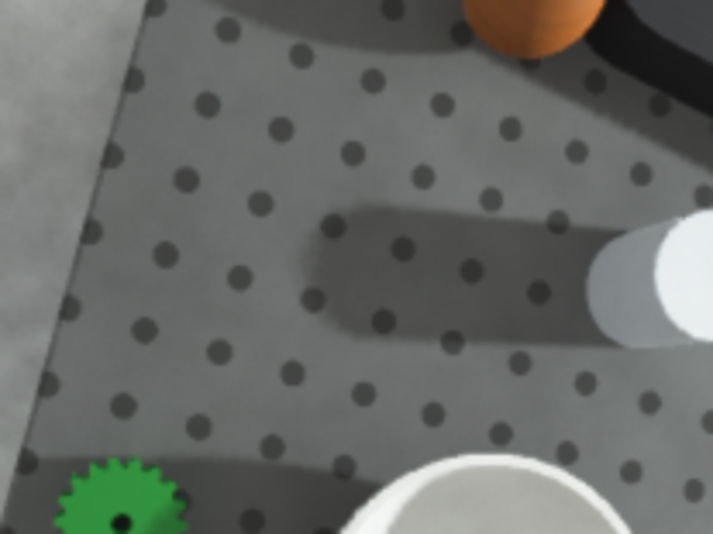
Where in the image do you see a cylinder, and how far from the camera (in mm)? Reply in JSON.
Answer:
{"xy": [680, 280], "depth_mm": 298}

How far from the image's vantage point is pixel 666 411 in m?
0.34

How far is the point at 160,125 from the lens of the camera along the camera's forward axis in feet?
0.99

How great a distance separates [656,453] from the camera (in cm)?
33.3

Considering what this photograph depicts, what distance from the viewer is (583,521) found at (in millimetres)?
296

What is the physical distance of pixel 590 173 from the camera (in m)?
0.34

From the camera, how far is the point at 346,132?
1.040 ft

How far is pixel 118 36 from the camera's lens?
1.26 m

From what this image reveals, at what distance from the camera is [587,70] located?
0.34 m
